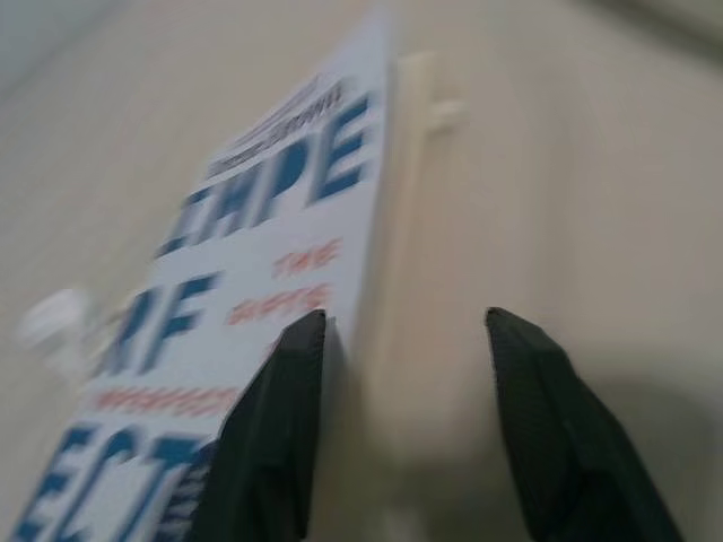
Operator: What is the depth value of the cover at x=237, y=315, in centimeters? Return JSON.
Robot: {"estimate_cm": 14.2}
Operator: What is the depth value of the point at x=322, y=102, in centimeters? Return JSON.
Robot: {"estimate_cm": 17.8}
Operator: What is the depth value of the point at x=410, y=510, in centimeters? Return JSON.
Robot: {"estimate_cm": 9.3}
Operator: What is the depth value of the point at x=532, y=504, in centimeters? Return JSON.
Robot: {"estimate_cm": 7.8}
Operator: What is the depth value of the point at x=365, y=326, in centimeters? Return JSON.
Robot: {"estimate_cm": 12.4}
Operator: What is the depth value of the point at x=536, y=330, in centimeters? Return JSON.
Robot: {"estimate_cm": 9.4}
